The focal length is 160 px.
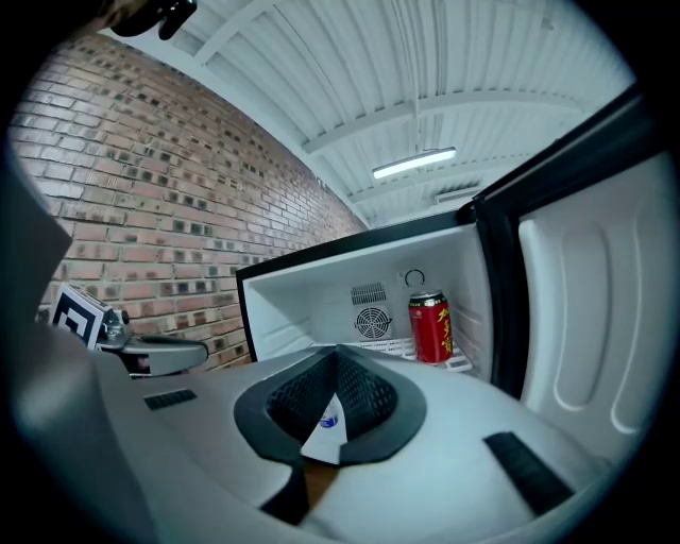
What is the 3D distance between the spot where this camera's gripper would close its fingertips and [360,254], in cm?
12.6

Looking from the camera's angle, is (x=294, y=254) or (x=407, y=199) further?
(x=407, y=199)

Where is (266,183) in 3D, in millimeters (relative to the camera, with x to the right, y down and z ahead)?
(-486, -560, 924)

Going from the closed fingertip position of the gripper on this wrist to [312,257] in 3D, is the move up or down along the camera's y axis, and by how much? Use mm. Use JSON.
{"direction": "up", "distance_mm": 69}

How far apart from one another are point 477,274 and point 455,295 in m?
0.094

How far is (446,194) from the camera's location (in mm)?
2863

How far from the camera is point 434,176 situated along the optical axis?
236.0cm

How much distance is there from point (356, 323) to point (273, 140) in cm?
142.9

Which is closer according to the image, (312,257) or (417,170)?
(312,257)

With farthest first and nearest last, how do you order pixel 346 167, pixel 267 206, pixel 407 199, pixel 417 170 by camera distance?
pixel 407 199, pixel 417 170, pixel 346 167, pixel 267 206

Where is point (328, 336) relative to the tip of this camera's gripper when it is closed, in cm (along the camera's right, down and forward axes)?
(-2.6, 13.8, 32.6)

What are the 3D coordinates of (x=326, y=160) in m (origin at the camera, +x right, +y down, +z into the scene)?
(-0.184, -1.440, 1.904)

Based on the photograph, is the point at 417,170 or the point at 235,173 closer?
the point at 235,173

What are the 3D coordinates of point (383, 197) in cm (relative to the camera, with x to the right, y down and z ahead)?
(84.5, -142.9, 298.6)

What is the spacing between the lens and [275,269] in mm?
252

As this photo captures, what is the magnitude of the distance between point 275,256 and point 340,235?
116.9 cm

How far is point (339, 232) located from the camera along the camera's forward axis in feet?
6.470

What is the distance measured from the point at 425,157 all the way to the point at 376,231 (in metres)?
2.089

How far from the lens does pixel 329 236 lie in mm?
1699

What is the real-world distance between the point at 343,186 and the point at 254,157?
6.264 ft

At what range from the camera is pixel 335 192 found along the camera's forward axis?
2075 millimetres

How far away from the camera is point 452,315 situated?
26.1 centimetres

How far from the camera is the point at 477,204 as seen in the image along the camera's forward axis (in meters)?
0.128

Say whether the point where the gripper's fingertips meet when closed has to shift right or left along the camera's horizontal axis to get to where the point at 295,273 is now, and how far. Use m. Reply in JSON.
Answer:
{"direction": "left", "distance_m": 0.067}

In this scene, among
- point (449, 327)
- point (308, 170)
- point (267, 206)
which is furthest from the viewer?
point (308, 170)

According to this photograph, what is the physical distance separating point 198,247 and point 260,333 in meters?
0.526

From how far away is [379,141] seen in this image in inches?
65.46
